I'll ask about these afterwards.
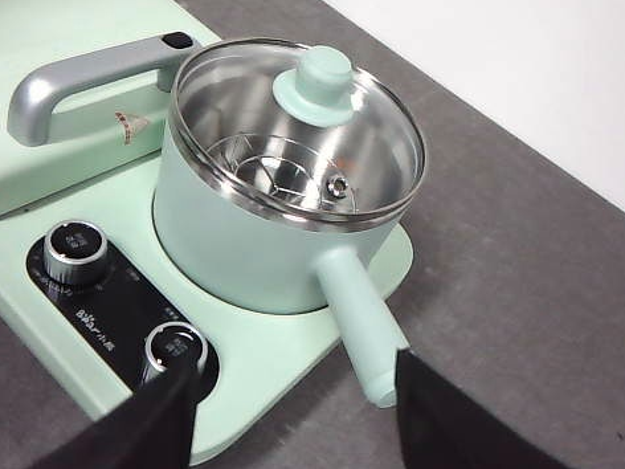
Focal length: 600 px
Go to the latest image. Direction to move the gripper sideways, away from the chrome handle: right.
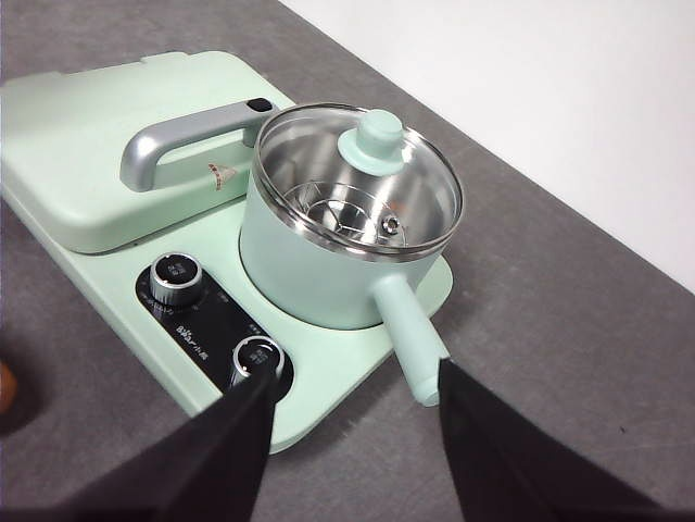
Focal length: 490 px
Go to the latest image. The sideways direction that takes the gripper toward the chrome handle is left.
